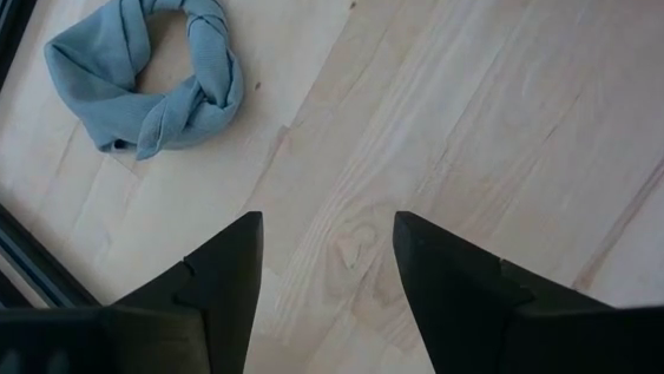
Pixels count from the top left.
What would it take, sideways and vertically, for the arm to point at the grey cloth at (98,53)?
a) left: 17cm / up: 4cm
b) right: 17cm / down: 4cm
c) left: 17cm / down: 4cm
d) right: 17cm / up: 4cm
a) left: 17cm / up: 4cm
Robot, how far forward along the gripper's pointing direction is the grey cloth from your fingertips?
a) 39cm
b) 21cm
c) 71cm
d) 12cm
b) 21cm
